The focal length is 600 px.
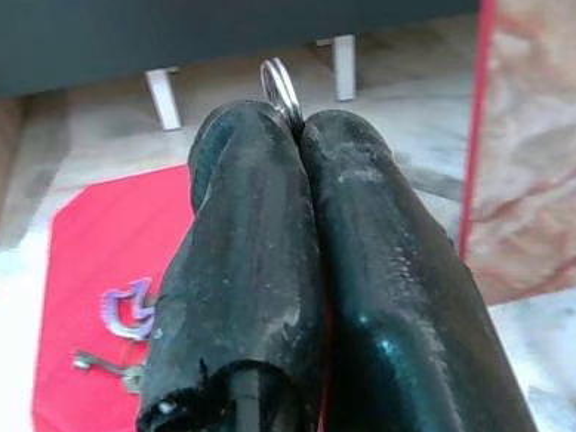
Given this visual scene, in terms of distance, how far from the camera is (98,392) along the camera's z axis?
41.0 centimetres

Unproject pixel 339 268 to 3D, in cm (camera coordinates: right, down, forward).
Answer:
(0.5, 0.5, 6.3)

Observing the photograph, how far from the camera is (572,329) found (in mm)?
925

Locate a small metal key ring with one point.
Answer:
[280,92]

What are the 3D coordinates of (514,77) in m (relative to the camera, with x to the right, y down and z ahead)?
(0.182, -0.112, 0.473)

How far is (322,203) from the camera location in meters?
0.070

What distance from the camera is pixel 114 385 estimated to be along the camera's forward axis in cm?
41.1

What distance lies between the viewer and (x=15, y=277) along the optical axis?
106.8 centimetres

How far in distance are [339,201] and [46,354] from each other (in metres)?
0.422

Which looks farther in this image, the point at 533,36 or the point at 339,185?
the point at 533,36

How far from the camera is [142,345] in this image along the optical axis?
0.428 m

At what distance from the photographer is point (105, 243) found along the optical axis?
50.9cm

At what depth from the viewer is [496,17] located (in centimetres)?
43.3

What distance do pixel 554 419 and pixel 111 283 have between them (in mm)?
660

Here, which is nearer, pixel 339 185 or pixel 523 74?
pixel 339 185
